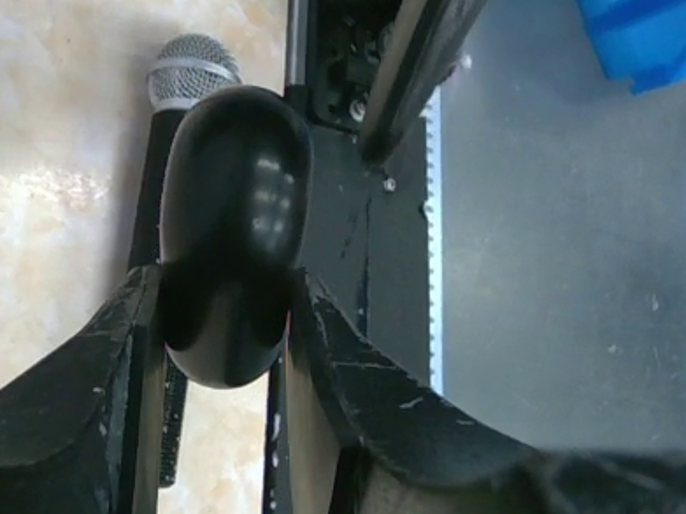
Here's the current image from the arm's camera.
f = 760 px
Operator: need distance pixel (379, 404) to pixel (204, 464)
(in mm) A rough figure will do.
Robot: The straight-line distance between pixel (379, 404) and pixel (204, 464) is 341 millimeters.
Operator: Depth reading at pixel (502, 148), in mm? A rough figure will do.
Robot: Seen from the camera, pixel (502, 148) lies at a depth of 595 millimeters.
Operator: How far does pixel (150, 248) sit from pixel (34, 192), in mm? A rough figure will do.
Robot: Measured in 3D, the distance from pixel (34, 192) to pixel (150, 248) is 66 millimeters.
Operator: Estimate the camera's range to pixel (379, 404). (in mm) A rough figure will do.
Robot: Looking through the camera, pixel (379, 404) is about 87 millimeters away.
